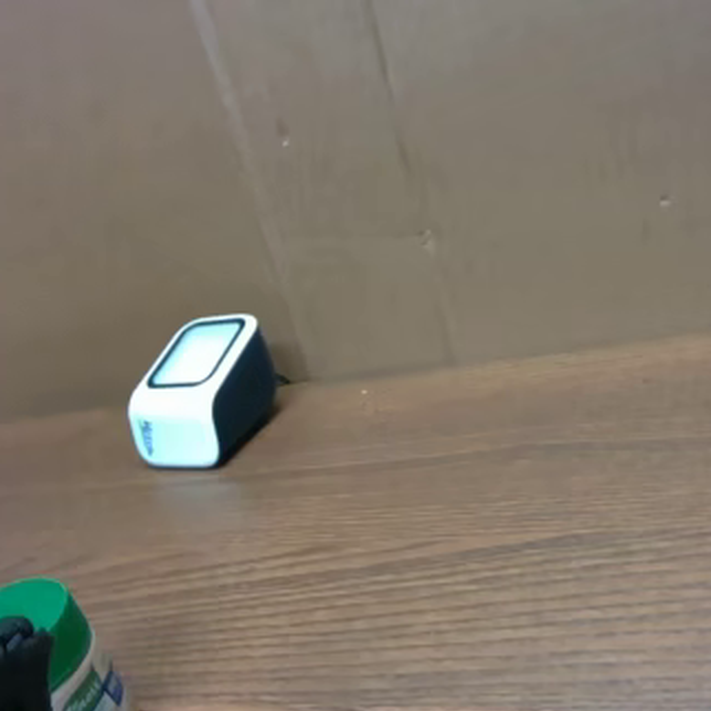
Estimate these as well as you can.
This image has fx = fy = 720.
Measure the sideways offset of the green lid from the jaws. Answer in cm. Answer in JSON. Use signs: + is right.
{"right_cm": -17.2}
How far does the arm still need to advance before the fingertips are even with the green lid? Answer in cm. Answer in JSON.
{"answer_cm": 17.5}
